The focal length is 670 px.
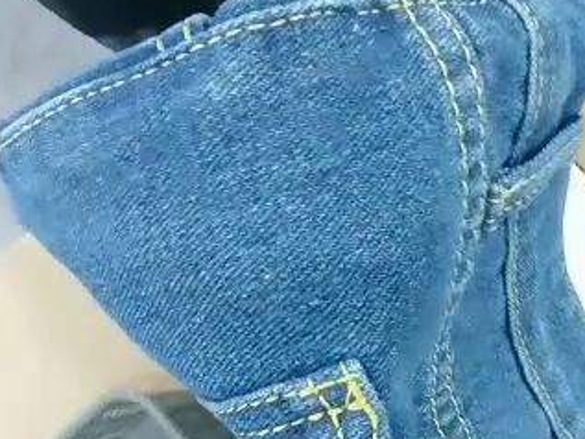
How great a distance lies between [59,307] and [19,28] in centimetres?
126.9

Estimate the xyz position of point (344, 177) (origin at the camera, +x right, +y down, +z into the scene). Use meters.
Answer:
(0.007, -0.006, 0.097)

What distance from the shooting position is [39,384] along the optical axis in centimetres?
50.2

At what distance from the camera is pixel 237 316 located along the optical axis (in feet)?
0.334

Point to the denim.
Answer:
(347, 220)

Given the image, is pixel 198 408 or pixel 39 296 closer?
pixel 198 408

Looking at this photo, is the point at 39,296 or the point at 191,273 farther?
the point at 39,296

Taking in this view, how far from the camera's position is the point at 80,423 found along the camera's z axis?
362 mm

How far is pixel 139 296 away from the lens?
10.3 cm

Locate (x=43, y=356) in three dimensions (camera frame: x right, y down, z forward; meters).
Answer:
(-0.202, 0.108, 0.504)

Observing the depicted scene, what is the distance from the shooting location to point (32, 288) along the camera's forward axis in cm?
51.3

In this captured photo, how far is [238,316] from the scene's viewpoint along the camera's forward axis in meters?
0.102

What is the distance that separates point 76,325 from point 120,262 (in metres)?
0.434

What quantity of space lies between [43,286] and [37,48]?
1.192 meters

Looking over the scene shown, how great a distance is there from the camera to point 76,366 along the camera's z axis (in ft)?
1.641

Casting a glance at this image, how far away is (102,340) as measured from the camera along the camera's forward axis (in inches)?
19.71
